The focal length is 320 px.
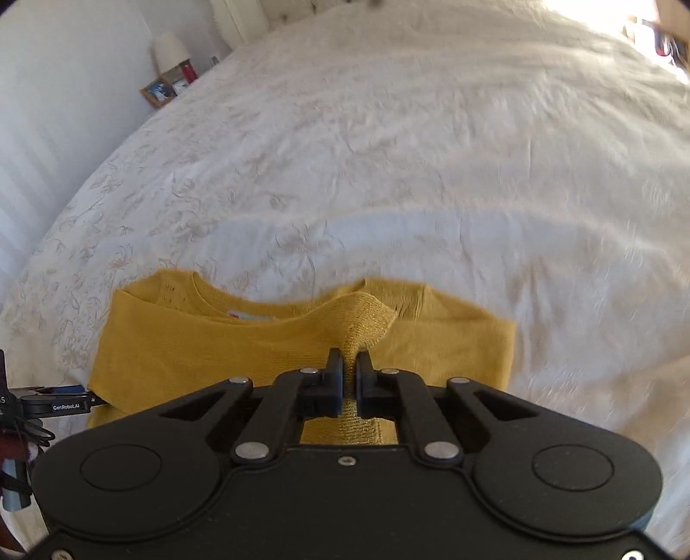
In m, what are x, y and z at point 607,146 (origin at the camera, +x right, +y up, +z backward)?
(0.334, 0.179, -0.285)

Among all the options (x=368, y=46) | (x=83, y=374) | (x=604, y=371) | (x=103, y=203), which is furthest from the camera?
(x=368, y=46)

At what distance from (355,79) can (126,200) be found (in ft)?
1.820

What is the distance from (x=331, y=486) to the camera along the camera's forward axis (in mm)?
48

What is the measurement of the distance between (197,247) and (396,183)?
248mm

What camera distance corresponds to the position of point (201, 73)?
1306mm

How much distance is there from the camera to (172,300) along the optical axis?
1.060 ft

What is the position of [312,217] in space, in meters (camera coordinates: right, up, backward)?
(-0.039, 0.070, -0.331)

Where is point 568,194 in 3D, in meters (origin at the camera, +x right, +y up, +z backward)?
(0.222, 0.090, -0.260)

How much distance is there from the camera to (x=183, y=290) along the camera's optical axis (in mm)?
325

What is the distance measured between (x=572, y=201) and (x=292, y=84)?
2.276 feet

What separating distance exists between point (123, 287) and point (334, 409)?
414mm

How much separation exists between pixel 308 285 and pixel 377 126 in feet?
0.923

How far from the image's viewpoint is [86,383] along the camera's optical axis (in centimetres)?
28.7

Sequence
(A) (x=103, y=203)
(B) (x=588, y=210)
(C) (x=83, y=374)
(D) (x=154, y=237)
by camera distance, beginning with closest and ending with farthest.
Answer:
(B) (x=588, y=210) → (C) (x=83, y=374) → (D) (x=154, y=237) → (A) (x=103, y=203)

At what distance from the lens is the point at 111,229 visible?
0.489m

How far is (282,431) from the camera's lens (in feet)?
0.208

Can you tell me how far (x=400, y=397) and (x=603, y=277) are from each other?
0.232 m

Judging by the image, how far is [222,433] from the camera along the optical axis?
0.066 m

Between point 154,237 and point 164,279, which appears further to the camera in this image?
point 154,237

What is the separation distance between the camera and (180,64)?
3.866ft

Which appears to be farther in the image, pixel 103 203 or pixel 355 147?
pixel 103 203

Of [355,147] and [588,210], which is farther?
[355,147]
